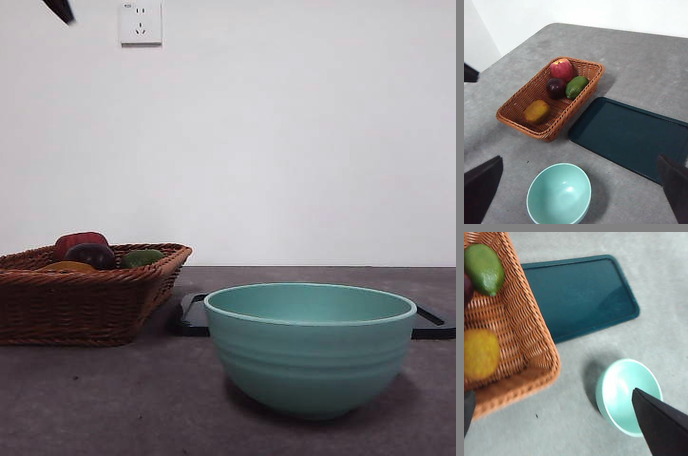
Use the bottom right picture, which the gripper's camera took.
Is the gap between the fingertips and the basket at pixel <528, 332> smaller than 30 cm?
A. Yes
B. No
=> A. Yes
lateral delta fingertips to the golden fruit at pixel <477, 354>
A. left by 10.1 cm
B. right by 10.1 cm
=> A. left by 10.1 cm
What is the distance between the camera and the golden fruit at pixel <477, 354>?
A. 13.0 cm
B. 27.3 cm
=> B. 27.3 cm
